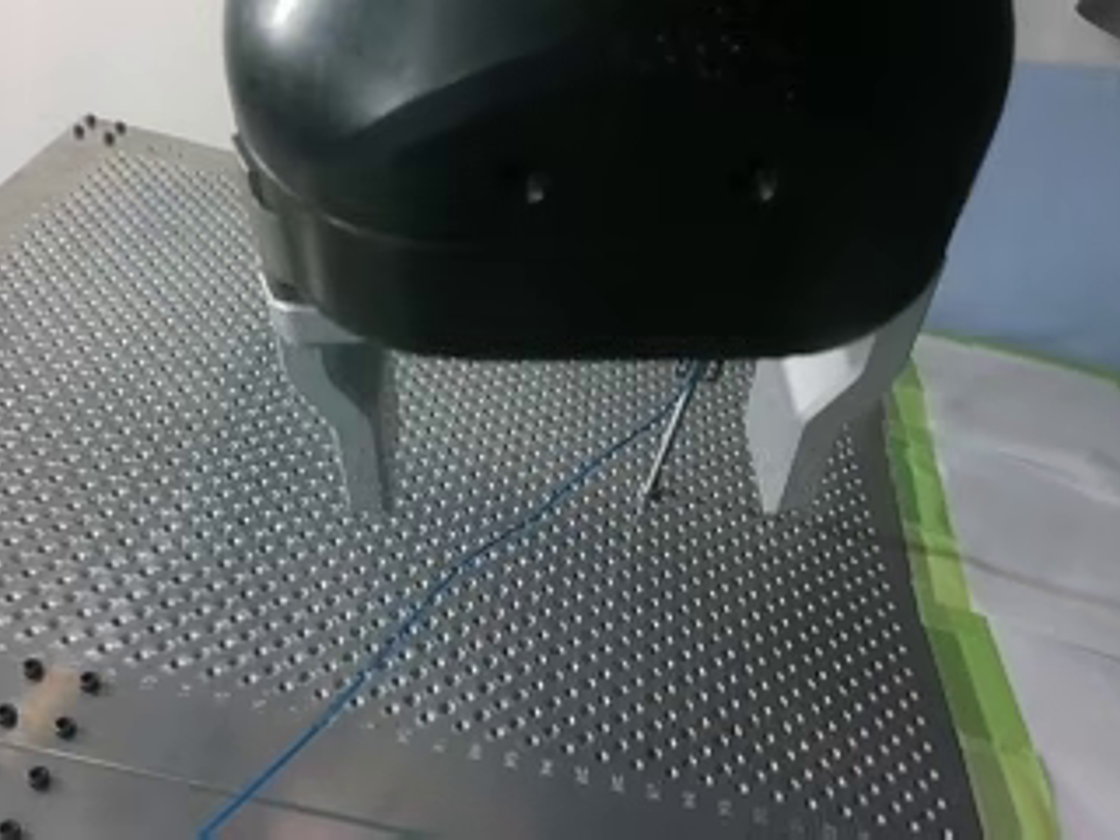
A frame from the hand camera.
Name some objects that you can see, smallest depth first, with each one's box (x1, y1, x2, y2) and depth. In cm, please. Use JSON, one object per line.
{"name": "blue cable", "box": [200, 360, 707, 840], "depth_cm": 60.7}
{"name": "green tape", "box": [889, 368, 1060, 840], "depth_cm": 63.3}

